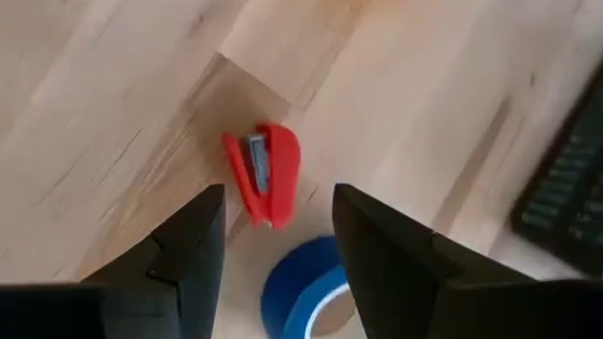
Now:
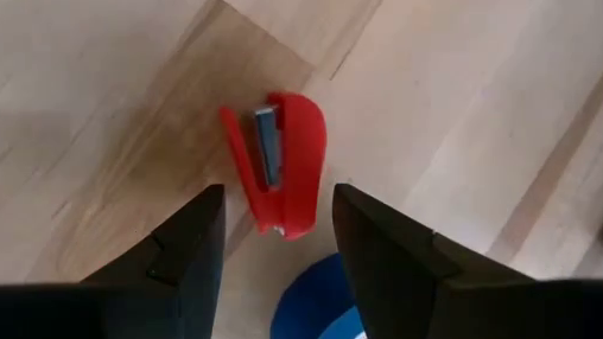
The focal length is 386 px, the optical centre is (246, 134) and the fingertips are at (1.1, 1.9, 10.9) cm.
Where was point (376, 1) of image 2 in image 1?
[334, 55]
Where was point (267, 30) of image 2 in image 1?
[257, 77]
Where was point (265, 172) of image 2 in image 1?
[257, 182]
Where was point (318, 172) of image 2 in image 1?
[295, 181]
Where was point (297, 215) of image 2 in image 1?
[280, 212]
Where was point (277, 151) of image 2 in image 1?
[265, 166]
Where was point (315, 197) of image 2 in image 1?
[292, 199]
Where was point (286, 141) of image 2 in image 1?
[272, 159]
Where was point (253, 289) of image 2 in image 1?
[247, 273]
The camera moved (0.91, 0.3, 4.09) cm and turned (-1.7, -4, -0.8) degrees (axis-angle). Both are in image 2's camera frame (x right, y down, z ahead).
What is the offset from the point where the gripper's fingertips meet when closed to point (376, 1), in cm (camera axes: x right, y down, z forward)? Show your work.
In image 1: (334, 55)
Lens distortion: small
Without the rotation = (334, 55) rotated by (1.7, 4, 0.8) degrees = (365, 43)
Shift in y = 43 − 1 = 42 px
Pixels from centre = 43 − 134 = -91 px
Depth = (focal length × move down − pixels from centre × move ahead) ÷ shift = (386 × 0.3 − (-91) × 4.09) ÷ 42 = (115.8 − (-372.19)) ÷ 42 = 487.99 ÷ 42 = 11.6 cm
Right of the camera = (x − centre x) × depth ÷ focal length = (376 − 246) × 11.6 ÷ 386 = 3.9 cm
Down from the camera = (y − centre y) × depth ÷ focal length = (1 − 134) × 11.6 ÷ 386 = -4.0 cm
From the fingertips = (right, down, depth) − fingertips = (3.9, -4.0, 11.6) − (1.1, 1.9, 10.9) = (2.8, -5.9, 0.7) cm
If I closed now, would that point be between the fingertips? no
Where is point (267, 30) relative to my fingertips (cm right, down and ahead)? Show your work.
In image 1: (257, 77)
Lens distortion: small
Without the rotation = (257, 77) rotated by (1.7, 4, 0.8) degrees = (285, 65)
Shift in y = 65 − 30 = 35 px
Pixels from centre = 65 − 134 = -69 px
Depth = (focal length × move down − pixels from centre × move ahead) ÷ shift = (386 × 0.3 − (-69) × 4.09) ÷ 35 = (115.8 − (-282.21)) ÷ 35 = 398.01 ÷ 35 = 11.4 cm
Right of the camera = (x − centre x) × depth ÷ focal length = (267 − 246) × 11.4 ÷ 386 = 0.6 cm
Down from the camera = (y − centre y) × depth ÷ focal length = (30 − 134) × 11.4 ÷ 386 = -3.1 cm
From the fingertips = (right, down, depth) − fingertips = (0.6, -3.1, 11.4) − (1.1, 1.9, 10.9) = (-0.5, -5.0, 0.5) cm
If I closed now, would that point be between the fingertips? no
